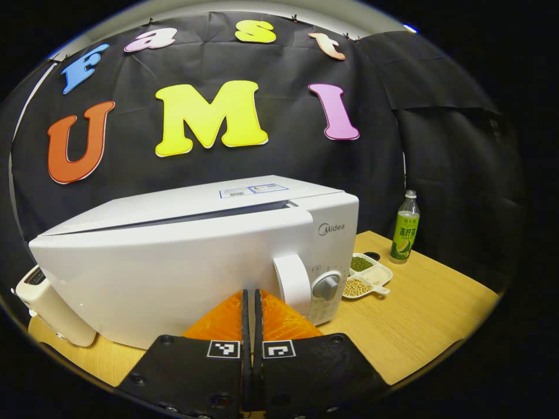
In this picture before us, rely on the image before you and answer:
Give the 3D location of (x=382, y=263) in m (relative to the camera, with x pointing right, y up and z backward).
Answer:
(0.276, -0.158, -0.420)

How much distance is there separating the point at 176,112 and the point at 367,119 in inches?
30.00

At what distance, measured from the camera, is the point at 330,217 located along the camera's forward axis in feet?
0.540

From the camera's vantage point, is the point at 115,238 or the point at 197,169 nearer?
the point at 115,238

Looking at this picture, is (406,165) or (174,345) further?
(406,165)

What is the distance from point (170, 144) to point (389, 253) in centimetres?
72.6

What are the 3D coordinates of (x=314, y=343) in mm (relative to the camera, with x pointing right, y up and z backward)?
(19, -70, -64)

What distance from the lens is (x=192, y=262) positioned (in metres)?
0.118

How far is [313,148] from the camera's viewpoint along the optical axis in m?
0.615

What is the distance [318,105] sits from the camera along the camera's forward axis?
0.595 m

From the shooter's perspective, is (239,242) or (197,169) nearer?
(239,242)

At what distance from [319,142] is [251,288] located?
609 millimetres

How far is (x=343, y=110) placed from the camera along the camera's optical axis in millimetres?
630

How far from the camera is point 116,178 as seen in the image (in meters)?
0.393

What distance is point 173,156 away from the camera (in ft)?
1.546

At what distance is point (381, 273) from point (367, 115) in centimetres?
73.4

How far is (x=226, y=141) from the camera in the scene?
529 millimetres

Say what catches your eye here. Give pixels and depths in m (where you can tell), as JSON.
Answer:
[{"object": "door handle", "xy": [292, 284], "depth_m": 0.129}, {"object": "wooden table", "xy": [410, 325]}, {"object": "white microwave", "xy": [188, 262], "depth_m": 0.117}, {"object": "cream-coloured appliance", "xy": [55, 314]}, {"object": "round knob", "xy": [326, 286], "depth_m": 0.187}, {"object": "green-labelled bottle", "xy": [404, 233], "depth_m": 0.376}]
